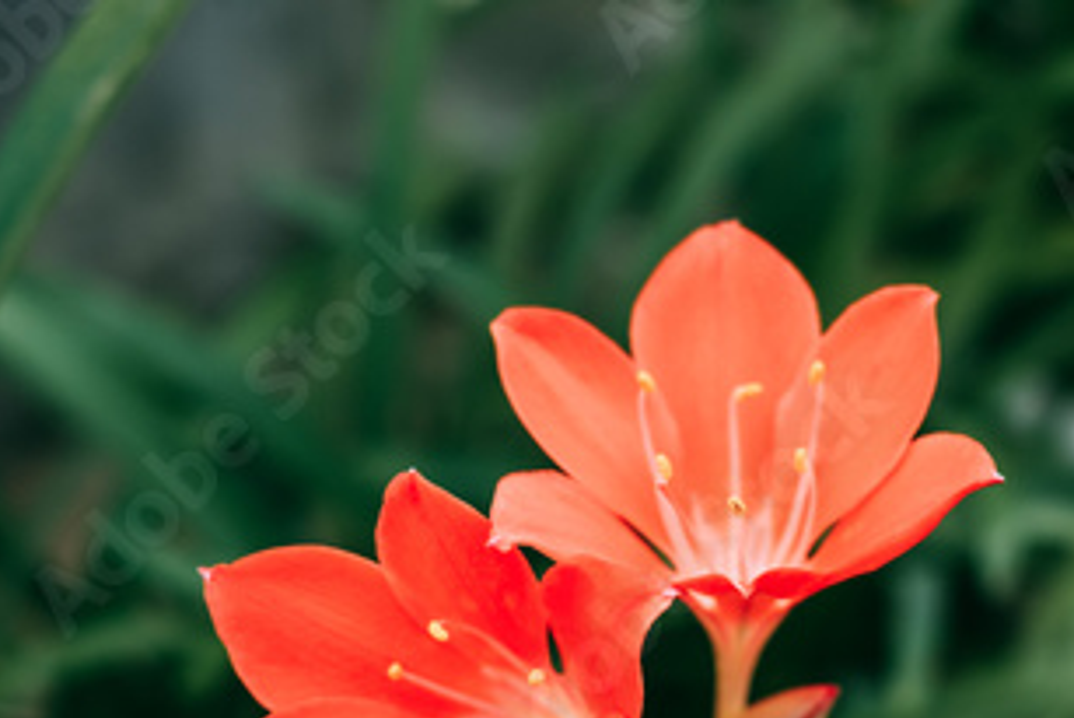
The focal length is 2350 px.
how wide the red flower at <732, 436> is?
7.0 cm
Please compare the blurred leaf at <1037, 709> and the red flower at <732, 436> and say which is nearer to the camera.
the red flower
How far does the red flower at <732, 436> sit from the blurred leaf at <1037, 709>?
18.4 cm
